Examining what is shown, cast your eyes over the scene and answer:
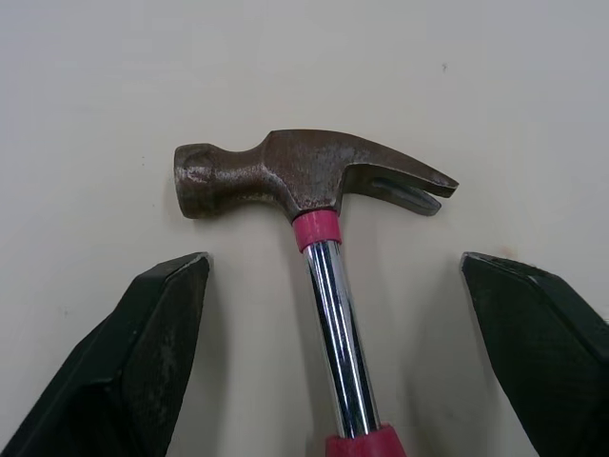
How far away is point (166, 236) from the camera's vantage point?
10.7 cm

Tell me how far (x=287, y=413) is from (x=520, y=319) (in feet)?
0.189

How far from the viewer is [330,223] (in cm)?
9.4

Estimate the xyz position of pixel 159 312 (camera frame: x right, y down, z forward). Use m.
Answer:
(-0.027, 0.015, 0.068)

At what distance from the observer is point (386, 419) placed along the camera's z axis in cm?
9.3

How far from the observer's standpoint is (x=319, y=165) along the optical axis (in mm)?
99

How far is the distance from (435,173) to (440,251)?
0.023 meters

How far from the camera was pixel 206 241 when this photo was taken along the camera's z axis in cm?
10.7

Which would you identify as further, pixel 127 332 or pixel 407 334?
pixel 407 334

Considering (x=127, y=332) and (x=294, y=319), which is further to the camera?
(x=294, y=319)

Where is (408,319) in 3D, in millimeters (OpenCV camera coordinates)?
(27, 24, 100)

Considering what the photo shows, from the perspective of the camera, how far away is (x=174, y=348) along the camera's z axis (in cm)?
7.5

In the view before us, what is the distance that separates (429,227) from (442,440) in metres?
0.055

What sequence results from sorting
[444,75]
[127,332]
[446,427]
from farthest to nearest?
[444,75] > [446,427] > [127,332]

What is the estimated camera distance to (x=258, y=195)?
101 millimetres

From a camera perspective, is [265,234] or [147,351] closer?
[147,351]

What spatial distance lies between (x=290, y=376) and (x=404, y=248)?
0.047 m

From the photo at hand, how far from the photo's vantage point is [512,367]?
0.260ft

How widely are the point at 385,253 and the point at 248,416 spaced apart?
5.6cm

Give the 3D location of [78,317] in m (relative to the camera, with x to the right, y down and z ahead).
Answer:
(-0.060, 0.023, 0.097)

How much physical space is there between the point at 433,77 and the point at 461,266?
6.6cm

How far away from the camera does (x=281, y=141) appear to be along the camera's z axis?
101 mm

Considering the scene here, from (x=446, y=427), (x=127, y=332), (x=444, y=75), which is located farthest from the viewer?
(x=444, y=75)
